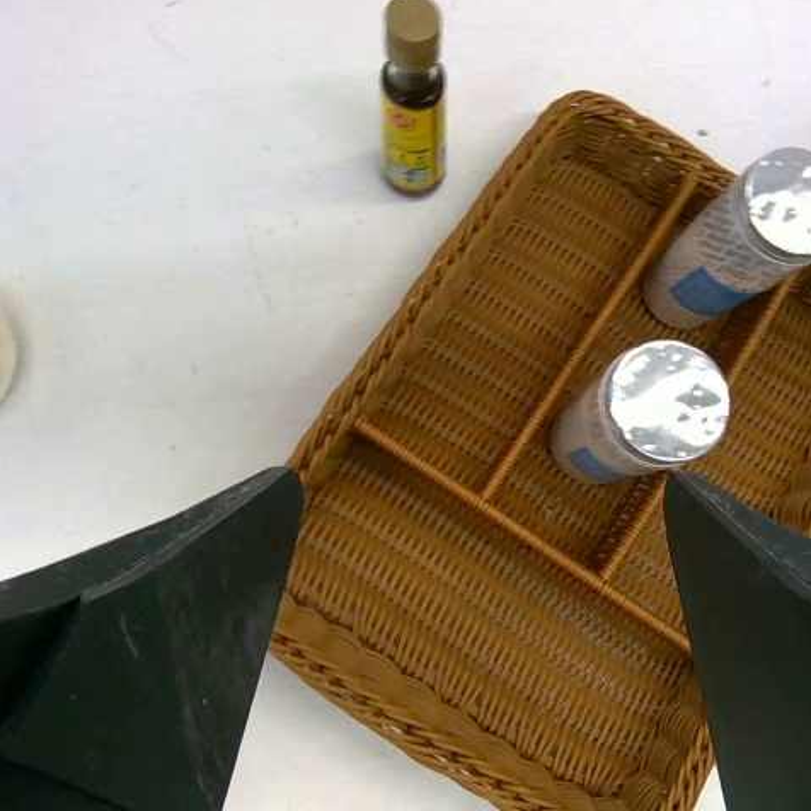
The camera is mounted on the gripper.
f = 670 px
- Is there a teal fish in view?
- no
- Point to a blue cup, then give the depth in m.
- I can't find the blue cup in this picture.
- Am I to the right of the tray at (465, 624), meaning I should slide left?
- yes
